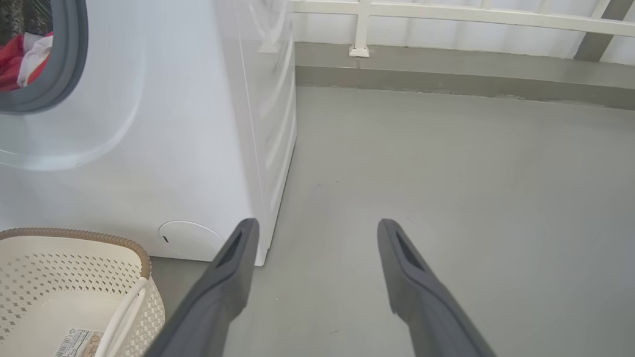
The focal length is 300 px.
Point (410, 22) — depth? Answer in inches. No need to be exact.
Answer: 45 inches
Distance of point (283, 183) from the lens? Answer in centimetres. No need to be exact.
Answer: 65 centimetres
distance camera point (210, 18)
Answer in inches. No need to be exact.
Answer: 10 inches
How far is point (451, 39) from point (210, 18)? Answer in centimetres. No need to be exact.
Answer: 117 centimetres
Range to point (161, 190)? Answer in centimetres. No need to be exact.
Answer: 39 centimetres
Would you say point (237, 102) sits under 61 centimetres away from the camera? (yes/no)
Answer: Yes
